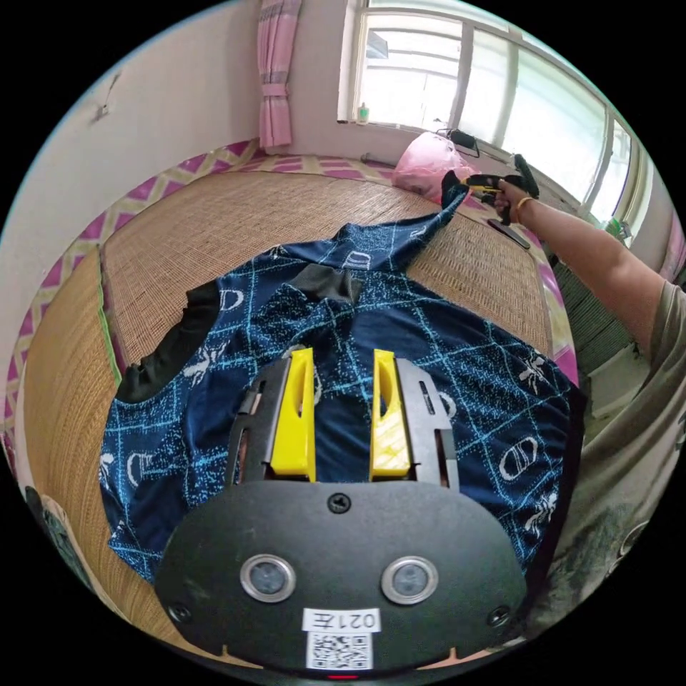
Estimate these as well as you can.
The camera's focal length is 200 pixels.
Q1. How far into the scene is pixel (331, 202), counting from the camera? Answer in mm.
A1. 751

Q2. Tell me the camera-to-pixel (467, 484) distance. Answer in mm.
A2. 240

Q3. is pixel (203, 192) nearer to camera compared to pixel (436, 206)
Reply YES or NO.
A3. NO

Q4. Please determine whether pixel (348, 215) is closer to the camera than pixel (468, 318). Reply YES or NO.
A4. NO

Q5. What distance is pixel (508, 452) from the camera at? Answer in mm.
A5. 264

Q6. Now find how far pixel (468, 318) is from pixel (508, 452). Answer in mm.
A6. 290

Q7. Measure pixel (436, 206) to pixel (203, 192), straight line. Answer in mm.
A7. 1564

